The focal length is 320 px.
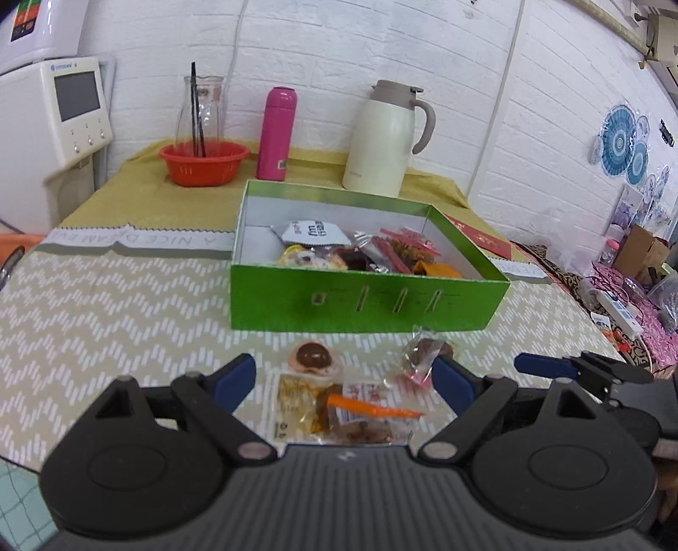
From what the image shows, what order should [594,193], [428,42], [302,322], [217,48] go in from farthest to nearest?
[594,193] → [428,42] → [217,48] → [302,322]

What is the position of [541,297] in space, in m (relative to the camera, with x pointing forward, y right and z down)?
(0.455, 0.320, 0.026)

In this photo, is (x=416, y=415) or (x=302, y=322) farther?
(x=302, y=322)

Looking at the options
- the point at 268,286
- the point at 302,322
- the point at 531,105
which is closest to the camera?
the point at 268,286

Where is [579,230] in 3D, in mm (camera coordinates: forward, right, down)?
(1025, 936, -208)

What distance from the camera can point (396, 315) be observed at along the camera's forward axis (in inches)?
11.48

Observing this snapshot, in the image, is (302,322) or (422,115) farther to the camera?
(422,115)

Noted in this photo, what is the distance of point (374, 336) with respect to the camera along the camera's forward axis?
0.300 m

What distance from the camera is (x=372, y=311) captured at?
28.3cm

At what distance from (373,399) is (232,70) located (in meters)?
0.678

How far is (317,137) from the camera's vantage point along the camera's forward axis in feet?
2.196

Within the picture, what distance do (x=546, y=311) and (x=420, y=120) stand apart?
0.537 meters

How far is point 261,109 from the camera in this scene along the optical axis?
1.973 feet

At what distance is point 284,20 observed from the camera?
48.9 cm

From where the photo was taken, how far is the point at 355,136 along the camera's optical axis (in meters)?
0.621

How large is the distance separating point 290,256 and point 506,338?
0.874ft

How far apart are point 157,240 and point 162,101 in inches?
16.79

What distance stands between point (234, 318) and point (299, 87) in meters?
0.569

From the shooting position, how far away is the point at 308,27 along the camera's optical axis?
0.510 meters

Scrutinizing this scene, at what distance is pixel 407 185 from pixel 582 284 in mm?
600

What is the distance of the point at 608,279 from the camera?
0.906 m

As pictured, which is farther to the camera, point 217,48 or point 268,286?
point 217,48

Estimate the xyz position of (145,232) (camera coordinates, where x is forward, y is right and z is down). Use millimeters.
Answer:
(355, -271, -66)
